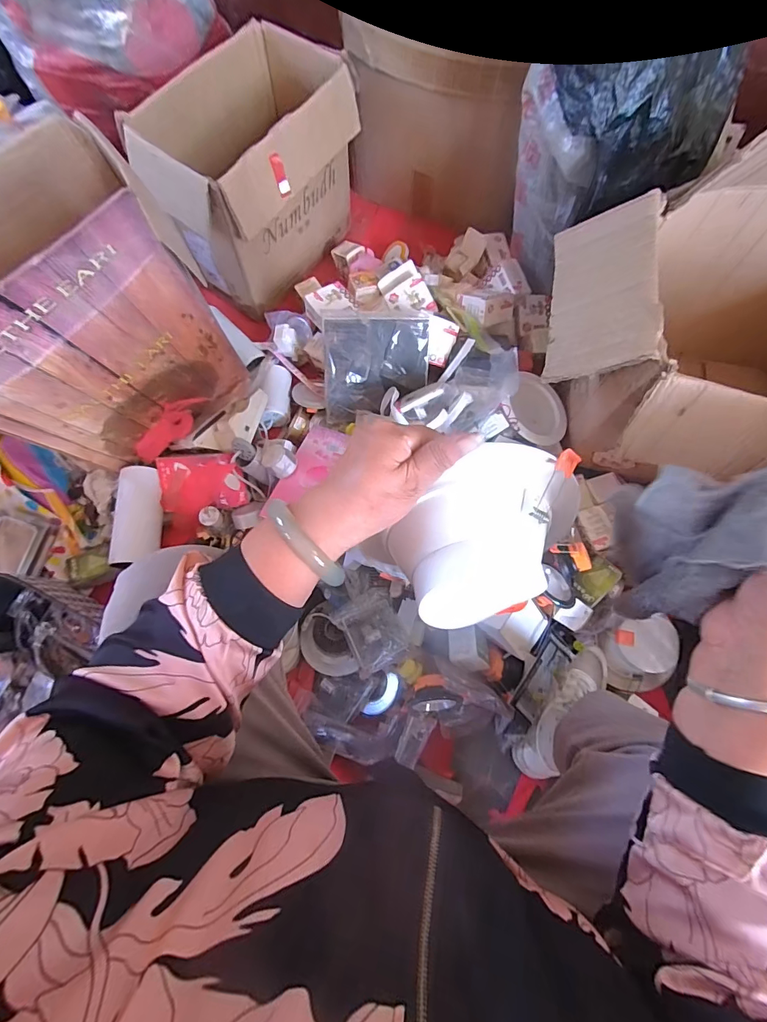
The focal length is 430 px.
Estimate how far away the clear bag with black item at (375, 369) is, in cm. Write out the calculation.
Edges: (352, 314), (352, 422)
Real size ≈ 20.5 cm
Size in pixels = 422 − 314 = 108 px
Depth = focal length × real size / size in pixels = 430 × 20.5 / 108 = 81.6 cm
